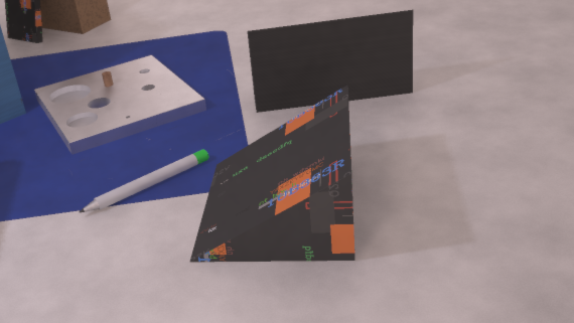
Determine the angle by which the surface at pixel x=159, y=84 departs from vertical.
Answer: Approximately 88 degrees
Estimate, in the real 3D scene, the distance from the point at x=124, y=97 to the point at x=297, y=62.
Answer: Approximately 0.19m
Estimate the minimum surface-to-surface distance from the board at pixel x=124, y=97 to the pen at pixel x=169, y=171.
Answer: Approximately 0.08m
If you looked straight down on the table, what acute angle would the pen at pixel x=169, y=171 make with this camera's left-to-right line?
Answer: Approximately 39 degrees
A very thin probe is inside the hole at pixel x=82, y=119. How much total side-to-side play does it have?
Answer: Approximately 0.03m
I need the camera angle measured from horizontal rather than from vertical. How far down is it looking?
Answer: Approximately 31 degrees
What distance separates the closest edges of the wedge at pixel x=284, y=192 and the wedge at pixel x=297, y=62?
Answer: Approximately 0.10m
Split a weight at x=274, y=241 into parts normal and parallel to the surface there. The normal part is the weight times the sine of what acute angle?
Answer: Approximately 0 degrees
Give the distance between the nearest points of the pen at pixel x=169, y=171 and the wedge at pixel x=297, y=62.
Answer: Approximately 0.09m
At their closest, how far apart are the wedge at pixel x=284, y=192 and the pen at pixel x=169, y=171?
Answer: Approximately 0.01m
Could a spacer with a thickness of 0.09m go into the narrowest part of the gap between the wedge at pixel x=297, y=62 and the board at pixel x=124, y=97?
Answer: No
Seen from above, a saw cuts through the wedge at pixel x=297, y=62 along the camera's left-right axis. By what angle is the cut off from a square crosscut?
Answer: Approximately 86 degrees
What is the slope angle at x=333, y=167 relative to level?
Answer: Approximately 31 degrees
